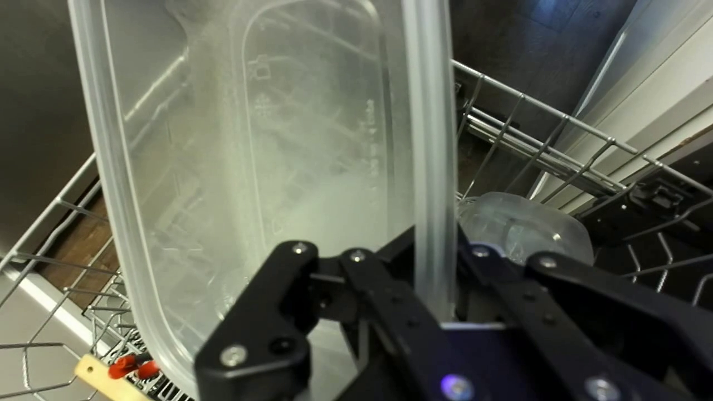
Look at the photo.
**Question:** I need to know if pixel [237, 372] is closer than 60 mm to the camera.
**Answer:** No.

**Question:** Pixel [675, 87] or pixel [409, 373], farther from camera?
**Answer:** Pixel [675, 87].

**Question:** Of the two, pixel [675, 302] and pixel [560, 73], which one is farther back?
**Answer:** Pixel [560, 73].

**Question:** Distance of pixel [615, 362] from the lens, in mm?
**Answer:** 79 mm.

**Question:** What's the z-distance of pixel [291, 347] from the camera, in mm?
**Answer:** 89 mm.

